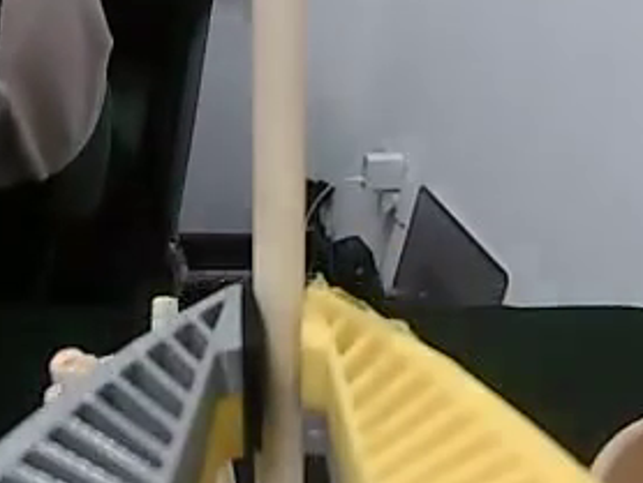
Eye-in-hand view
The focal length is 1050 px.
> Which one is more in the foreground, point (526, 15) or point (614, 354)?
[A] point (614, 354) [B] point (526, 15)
A
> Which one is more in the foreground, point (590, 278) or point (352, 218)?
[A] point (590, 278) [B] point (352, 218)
A
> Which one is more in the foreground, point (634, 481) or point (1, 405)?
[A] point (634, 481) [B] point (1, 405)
A
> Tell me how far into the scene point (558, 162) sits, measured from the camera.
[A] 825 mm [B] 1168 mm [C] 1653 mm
B
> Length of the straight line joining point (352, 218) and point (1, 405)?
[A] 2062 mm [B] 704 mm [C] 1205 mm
C
